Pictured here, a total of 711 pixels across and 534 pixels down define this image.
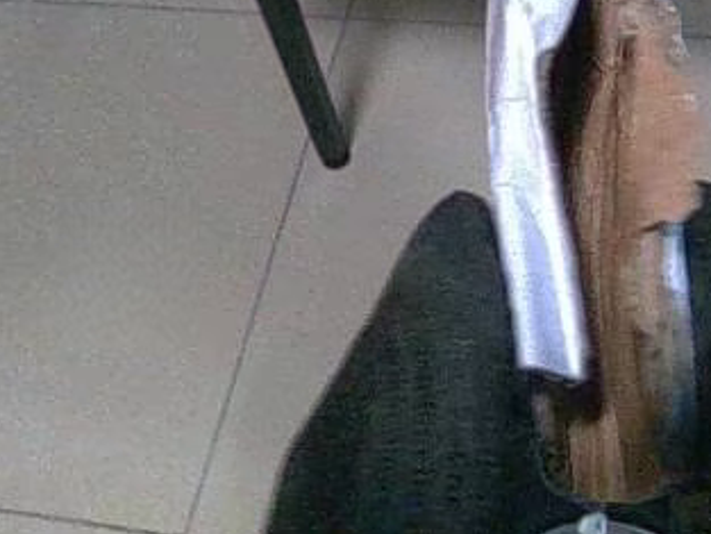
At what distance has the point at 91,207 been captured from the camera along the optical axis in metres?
0.902

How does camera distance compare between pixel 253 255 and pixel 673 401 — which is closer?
pixel 673 401

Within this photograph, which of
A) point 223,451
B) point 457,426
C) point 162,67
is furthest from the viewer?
point 162,67

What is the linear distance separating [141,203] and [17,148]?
0.154 m

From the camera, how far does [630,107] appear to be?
0.244 ft

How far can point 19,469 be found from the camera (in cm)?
80.2

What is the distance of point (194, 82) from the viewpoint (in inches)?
37.26

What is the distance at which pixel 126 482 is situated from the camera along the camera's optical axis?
0.780m

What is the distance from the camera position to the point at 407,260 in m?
0.081

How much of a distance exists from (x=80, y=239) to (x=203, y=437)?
0.232 metres

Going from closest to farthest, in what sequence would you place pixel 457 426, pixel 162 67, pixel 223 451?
pixel 457 426, pixel 223 451, pixel 162 67

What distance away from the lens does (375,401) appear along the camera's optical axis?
6.4 centimetres

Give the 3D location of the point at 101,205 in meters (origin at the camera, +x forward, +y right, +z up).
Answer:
(0.902, -0.232, 0.059)

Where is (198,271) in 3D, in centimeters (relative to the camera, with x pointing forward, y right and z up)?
(85.2, -13.5, -0.3)

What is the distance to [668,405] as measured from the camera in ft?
0.217

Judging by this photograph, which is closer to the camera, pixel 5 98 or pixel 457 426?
pixel 457 426

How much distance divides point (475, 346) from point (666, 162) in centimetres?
2.2

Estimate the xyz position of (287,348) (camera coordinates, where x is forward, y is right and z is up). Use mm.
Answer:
(803, -54, -68)

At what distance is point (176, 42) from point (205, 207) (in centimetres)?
20.9

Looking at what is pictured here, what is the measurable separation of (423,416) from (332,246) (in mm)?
775

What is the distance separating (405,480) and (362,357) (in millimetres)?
15

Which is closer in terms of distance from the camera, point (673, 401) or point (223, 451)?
point (673, 401)

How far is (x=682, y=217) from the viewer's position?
0.225 feet
